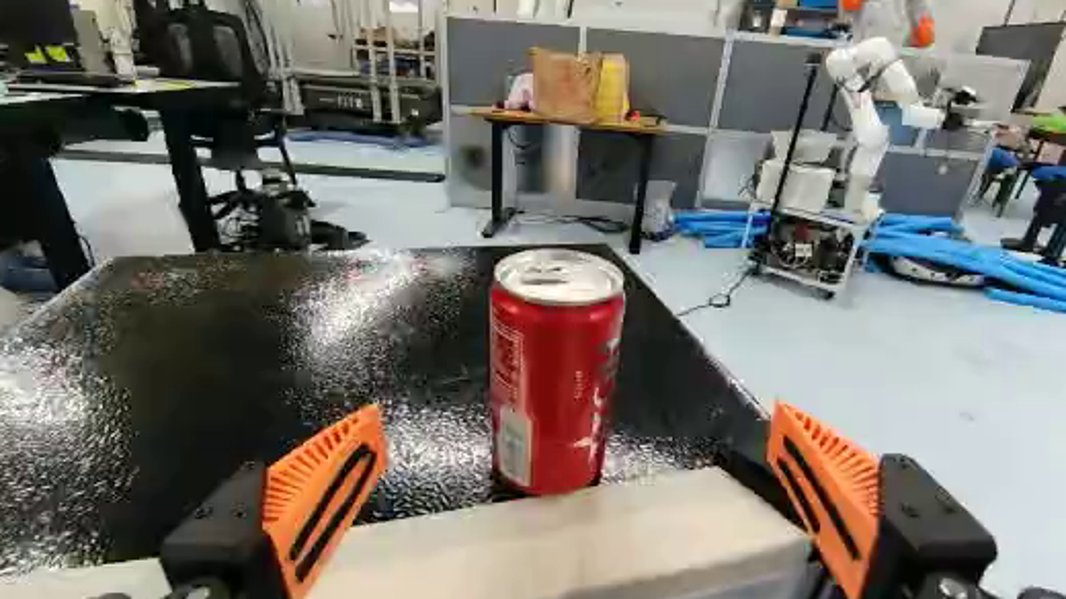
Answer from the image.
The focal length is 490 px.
1. Tell me the actual length of the red can.
approx. 11.1 cm
2. How wide must the gripper open to fit around the red can?
approx. 5.3 cm
